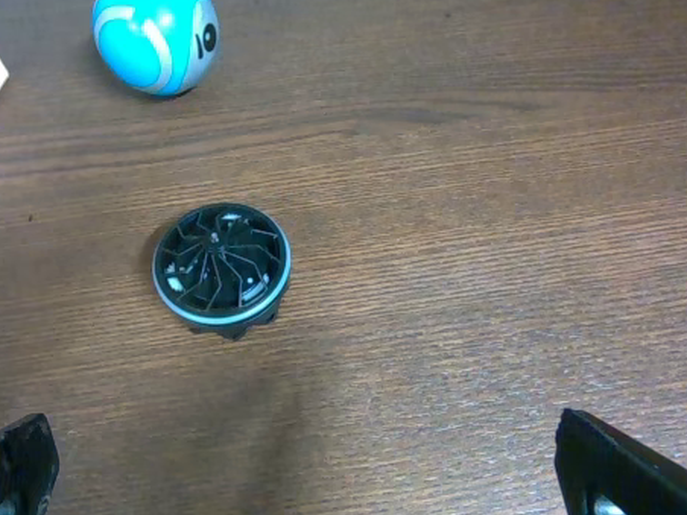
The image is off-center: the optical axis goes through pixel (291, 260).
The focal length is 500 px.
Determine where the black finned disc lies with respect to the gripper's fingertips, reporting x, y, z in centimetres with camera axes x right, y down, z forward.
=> [-2.6, -3.2, 9.0]
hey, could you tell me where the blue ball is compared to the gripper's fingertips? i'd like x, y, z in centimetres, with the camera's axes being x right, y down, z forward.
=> [-6.0, -14.0, 12.4]
